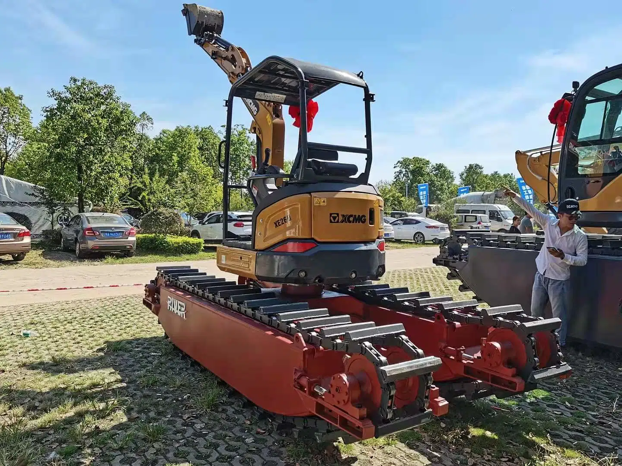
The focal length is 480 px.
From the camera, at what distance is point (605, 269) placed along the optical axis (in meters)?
5.71

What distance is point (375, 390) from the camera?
292 cm

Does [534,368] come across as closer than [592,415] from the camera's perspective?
Yes

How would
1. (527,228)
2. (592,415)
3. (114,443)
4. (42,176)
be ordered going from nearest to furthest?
1. (114,443)
2. (592,415)
3. (527,228)
4. (42,176)

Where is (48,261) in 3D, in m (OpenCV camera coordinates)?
(-8.28, 0.90, 15.14)

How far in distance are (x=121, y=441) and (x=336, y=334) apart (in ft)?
6.39

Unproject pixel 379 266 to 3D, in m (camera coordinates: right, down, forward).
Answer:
(0.67, 0.33, 4.65)

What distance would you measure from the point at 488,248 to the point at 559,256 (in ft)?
5.08

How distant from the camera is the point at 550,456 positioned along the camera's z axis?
11.8 feet

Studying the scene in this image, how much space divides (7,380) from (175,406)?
204 centimetres

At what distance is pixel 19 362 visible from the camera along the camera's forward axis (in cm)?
565

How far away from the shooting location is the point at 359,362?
10.0ft

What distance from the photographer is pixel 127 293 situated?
1030 centimetres

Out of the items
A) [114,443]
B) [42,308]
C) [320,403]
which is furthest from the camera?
[42,308]

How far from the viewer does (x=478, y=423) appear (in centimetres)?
412

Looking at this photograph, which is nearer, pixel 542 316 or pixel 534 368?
pixel 534 368

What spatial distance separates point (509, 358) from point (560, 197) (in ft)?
12.7

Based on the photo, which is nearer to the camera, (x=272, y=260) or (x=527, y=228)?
(x=272, y=260)

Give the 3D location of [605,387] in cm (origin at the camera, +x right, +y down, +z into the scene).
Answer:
(316, 165, 515)

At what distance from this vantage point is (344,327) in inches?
136

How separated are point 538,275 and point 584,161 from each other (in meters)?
1.82

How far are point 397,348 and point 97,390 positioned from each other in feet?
10.6

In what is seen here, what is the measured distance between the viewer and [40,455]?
11.7 ft
